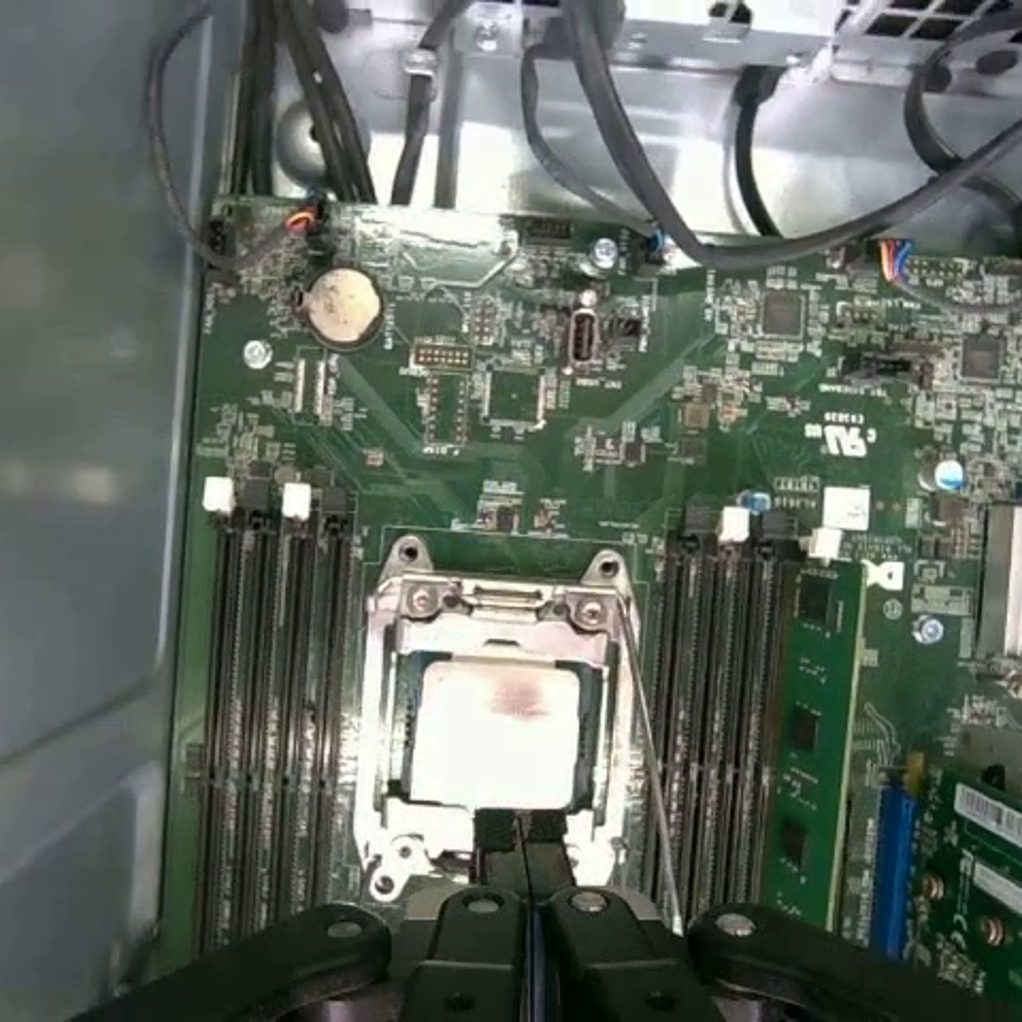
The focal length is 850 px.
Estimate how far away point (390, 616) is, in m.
0.234
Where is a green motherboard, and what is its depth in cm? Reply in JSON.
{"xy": [460, 414], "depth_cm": 23.6}
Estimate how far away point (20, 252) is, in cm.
14.0
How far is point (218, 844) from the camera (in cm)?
23.4
